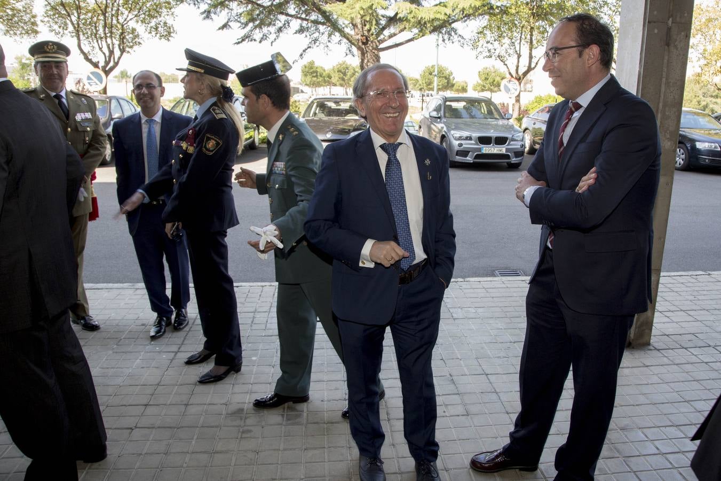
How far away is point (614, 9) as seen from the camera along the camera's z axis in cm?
2556

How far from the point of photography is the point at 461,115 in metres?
16.1

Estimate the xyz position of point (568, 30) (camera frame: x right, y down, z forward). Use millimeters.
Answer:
(886, -894, 2518)

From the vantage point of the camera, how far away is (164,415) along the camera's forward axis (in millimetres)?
3580

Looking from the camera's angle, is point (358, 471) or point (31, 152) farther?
point (358, 471)

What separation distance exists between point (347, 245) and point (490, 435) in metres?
1.55

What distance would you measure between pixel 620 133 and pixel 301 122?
6.02ft

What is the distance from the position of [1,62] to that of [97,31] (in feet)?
86.3

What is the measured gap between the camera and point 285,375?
369cm

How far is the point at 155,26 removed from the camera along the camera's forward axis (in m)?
27.0

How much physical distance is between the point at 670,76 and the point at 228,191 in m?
3.12

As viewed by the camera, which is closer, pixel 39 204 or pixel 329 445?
pixel 39 204

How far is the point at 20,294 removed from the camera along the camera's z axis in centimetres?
249

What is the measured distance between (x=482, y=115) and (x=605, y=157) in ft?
47.3

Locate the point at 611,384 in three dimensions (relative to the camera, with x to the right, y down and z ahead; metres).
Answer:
(1.12, 0.64, 2.63)

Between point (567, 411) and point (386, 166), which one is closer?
point (386, 166)

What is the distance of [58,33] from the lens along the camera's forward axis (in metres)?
26.7

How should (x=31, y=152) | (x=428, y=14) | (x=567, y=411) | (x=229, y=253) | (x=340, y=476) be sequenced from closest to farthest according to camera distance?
(x=31, y=152), (x=340, y=476), (x=567, y=411), (x=229, y=253), (x=428, y=14)

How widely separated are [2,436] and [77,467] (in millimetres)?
615

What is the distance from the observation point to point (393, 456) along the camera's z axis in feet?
10.4

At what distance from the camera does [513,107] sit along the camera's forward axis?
32.5 meters

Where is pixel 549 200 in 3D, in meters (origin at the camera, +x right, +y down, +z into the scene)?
(0.81, -0.17, 2.51)

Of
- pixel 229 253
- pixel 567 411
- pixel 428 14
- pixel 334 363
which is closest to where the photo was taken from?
pixel 567 411
